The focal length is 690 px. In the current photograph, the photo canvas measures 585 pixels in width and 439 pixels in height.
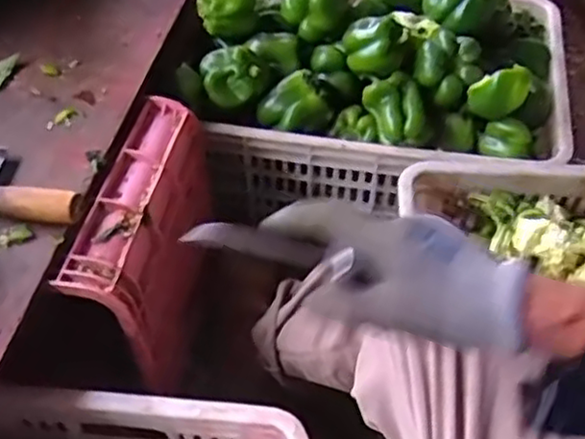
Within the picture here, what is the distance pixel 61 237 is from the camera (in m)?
0.65

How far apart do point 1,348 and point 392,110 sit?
504mm

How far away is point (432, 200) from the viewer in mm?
829

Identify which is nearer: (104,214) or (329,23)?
(104,214)

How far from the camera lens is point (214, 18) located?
34.42 inches

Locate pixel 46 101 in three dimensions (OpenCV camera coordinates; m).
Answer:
(-0.281, -0.135, 0.781)

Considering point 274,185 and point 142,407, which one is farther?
point 274,185

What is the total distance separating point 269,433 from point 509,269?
310 millimetres

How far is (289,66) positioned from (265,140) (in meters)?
0.10

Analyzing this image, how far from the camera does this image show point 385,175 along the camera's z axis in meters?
0.85

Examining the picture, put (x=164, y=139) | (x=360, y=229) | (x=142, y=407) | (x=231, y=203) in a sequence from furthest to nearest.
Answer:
(x=231, y=203) → (x=164, y=139) → (x=142, y=407) → (x=360, y=229)

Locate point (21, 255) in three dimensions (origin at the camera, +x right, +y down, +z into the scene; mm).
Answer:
(-251, 33, 632)

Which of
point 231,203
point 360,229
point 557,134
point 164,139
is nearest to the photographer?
point 360,229

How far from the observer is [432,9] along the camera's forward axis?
911 millimetres

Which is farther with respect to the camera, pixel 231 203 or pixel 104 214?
pixel 231 203

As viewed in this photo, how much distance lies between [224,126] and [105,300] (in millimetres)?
304

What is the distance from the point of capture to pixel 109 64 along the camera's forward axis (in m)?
0.81

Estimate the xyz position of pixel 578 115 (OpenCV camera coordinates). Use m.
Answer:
(0.514, -0.187, 1.271)

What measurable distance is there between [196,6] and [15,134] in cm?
29.1

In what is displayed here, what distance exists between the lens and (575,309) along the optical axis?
1.257 ft

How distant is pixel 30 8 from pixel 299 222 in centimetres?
59.4

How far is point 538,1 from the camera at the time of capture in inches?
39.35

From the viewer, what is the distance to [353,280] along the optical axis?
0.41 metres
